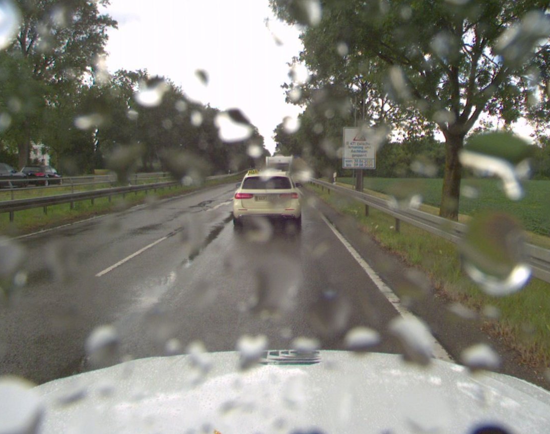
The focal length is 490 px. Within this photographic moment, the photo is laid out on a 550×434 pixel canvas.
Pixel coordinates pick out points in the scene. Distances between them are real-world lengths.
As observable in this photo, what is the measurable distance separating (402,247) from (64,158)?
58690mm

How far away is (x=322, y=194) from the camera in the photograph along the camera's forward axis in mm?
25846

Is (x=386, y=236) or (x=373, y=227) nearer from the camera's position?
(x=386, y=236)

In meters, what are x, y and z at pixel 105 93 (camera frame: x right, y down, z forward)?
(-20.21, -14.48, 56.61)

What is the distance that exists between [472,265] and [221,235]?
19.1 ft

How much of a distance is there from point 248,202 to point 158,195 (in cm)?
1615

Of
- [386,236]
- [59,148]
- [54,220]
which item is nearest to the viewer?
[386,236]

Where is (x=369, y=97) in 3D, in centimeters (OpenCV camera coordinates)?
(696, -875, 3533)

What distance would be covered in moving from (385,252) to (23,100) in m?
39.4

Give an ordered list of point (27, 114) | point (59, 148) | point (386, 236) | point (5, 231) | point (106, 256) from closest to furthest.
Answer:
point (106, 256) → point (386, 236) → point (5, 231) → point (27, 114) → point (59, 148)

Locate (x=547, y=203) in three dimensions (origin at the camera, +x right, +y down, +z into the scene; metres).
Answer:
(20.85, -1.09, 37.73)

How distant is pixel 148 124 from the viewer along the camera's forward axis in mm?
59631

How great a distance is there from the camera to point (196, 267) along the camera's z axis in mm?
7712

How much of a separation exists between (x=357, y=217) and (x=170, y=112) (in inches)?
1988

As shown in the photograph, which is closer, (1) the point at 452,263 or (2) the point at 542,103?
(1) the point at 452,263

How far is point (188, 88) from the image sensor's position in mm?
63152

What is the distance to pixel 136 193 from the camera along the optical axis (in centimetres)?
2572

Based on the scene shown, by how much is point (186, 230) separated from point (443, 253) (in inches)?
254

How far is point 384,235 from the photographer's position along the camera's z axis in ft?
32.8

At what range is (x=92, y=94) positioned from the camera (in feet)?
184

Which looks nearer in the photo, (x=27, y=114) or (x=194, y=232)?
(x=194, y=232)

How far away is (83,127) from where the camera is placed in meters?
56.3

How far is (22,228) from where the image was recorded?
1287 cm
